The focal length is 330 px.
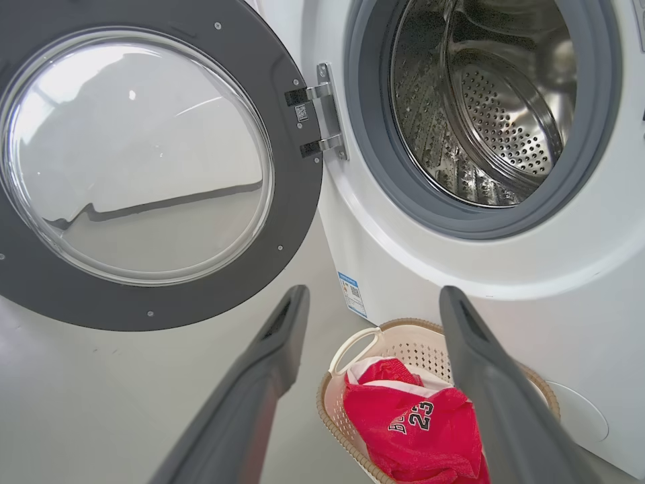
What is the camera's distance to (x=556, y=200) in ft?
0.993

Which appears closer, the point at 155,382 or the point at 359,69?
the point at 359,69

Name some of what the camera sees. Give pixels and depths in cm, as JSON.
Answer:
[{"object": "basket", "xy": [405, 336], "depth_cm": 55.9}]

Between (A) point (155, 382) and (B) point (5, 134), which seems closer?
(B) point (5, 134)

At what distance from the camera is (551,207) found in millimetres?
310

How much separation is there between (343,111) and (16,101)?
376mm

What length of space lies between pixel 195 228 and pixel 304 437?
1.298ft

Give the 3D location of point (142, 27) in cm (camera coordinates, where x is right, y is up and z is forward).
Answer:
(-20.1, 24.0, 38.4)

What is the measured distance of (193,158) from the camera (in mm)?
439

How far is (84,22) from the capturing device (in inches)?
14.28

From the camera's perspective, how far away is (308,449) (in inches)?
21.77

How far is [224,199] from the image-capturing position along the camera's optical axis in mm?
476

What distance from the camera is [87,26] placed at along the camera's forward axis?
365 mm

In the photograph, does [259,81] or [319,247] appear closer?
[259,81]

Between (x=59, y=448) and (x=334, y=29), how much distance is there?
35.87 inches

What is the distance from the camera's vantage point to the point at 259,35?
0.433 meters

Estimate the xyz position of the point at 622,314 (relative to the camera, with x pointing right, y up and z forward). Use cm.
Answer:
(29.1, -7.1, 28.5)

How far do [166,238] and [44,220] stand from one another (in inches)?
4.91
